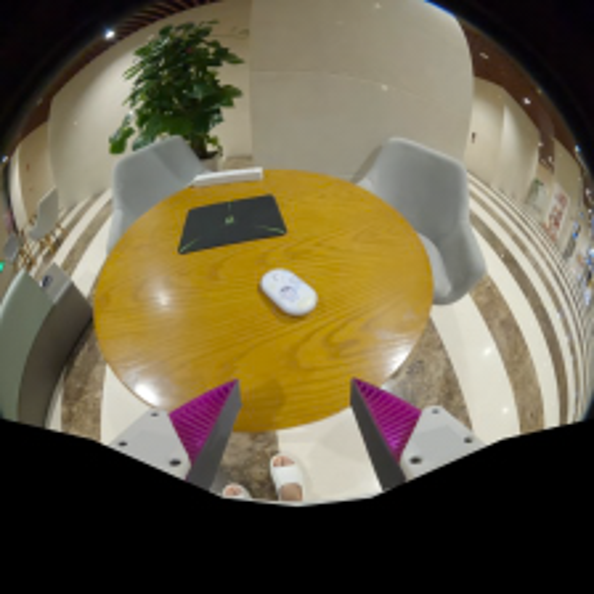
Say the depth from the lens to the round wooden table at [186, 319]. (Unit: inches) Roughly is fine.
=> Approximately 14 inches.
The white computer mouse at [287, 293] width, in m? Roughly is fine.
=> Maybe 0.06 meters.
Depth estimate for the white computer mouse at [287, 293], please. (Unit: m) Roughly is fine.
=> The camera is 0.36 meters from the white computer mouse at [287, 293].
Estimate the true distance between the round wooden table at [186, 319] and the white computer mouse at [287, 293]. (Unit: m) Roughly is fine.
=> Best guess: 0.17 meters.
